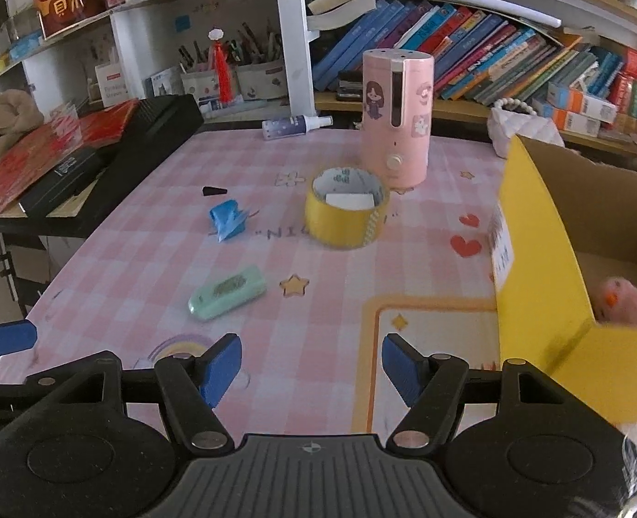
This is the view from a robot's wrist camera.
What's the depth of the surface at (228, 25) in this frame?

70.7 centimetres

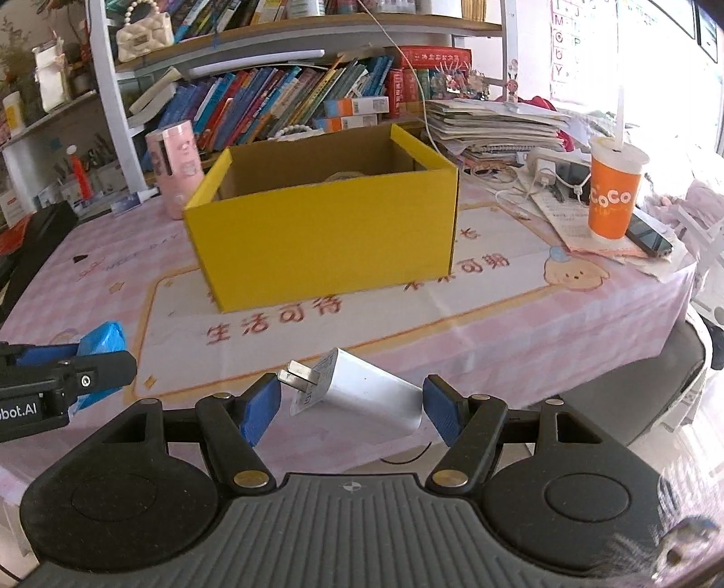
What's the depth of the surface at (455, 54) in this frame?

69.5 centimetres

